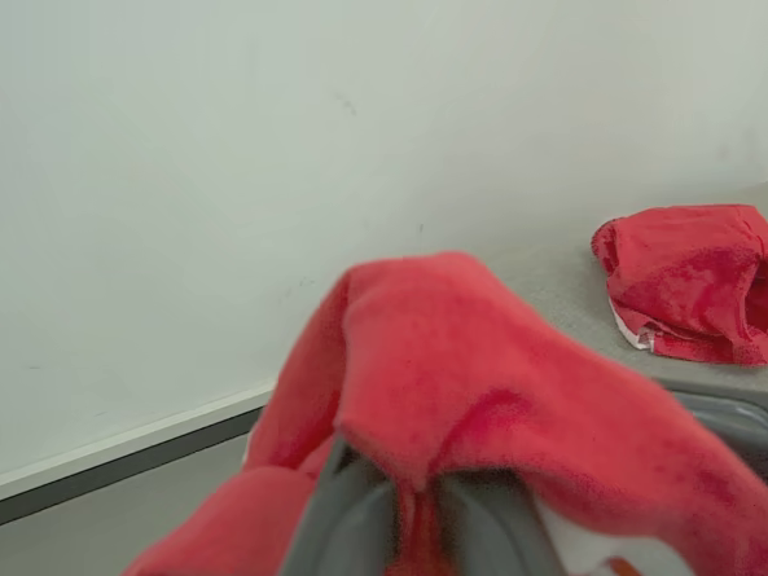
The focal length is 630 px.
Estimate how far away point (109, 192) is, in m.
0.591
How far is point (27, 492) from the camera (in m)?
0.698
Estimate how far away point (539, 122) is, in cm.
88.4
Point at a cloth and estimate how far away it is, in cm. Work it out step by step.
Location: (710, 278)
Edge pixels: (709, 206), (709, 361)
Span in the image = 361 - 206 = 155 px
Physical span ≈ 13.5 cm
Distance = focal length * physical span / span in the image = 630 * 13.5 / 155 = 54.9 cm
